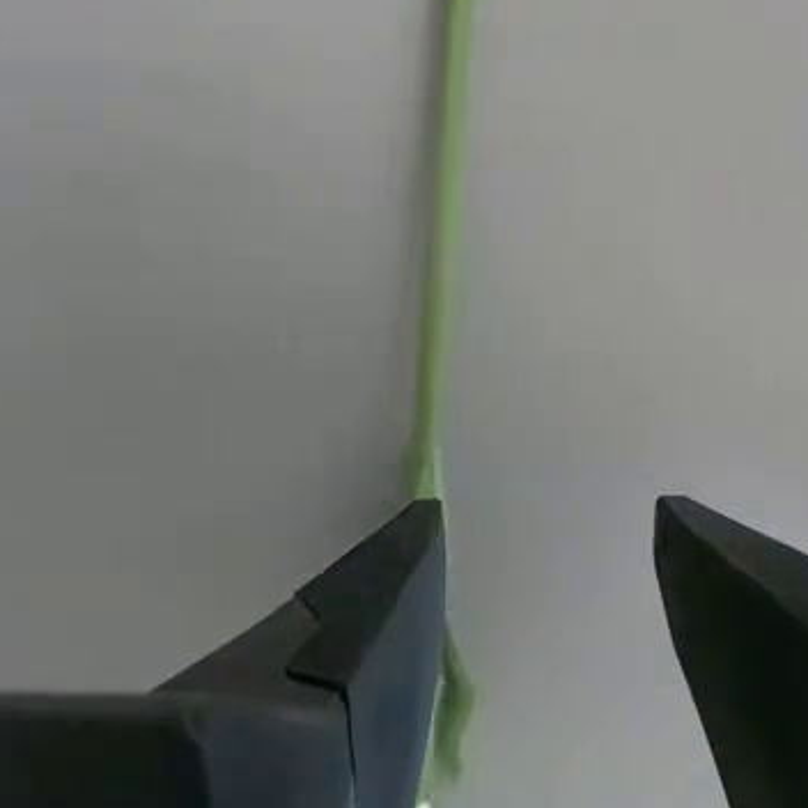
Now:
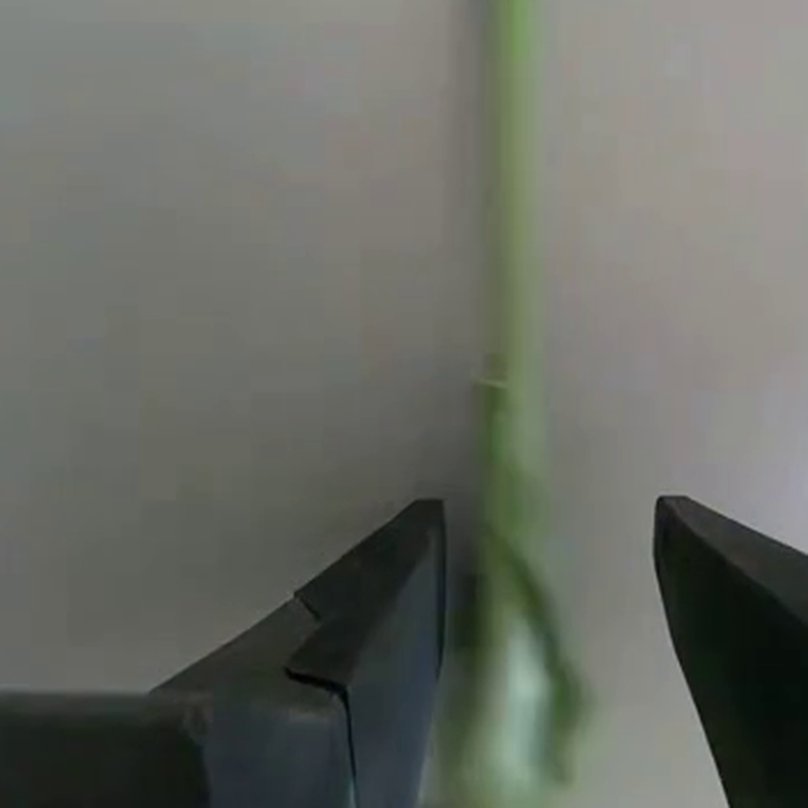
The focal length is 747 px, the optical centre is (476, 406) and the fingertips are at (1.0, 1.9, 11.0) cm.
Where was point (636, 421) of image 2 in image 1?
[530, 479]
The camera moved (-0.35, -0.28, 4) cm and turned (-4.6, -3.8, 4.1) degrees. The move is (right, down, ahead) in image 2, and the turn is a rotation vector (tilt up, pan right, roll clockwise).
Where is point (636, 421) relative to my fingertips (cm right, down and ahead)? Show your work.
Match in image 1: (530, 479)
Lens distortion: small
With the camera's turn undone = (530, 479) rotated by (4.6, 3.8, -4.1) degrees = (583, 413)
Disparity in x = 583 - 636 = -53 px
Pixels from centre = 583 - 476 = 107 px
Depth = (focal length * move right - pixels from centre * move ahead) / disparity = (747 * (-0.35) - 107 * 4) / (-53) = (-261.45 - 428) / (-53) = -689.45 / (-53) = 13.0 cm
Right of the camera = (x - centre x) * depth / focal length = (636 - 476) * 13.0 / 747 = 2.8 cm
Down from the camera = (y - centre y) * depth / focal length = (421 - 406) * 13.0 / 747 = 0.3 cm
From the fingertips = (right, down, depth) - fingertips = (2.8, 0.3, 13.0) - (1.0, 1.9, 11.0) = (1.8, -1.6, 2.0) cm
Between the fingers? no
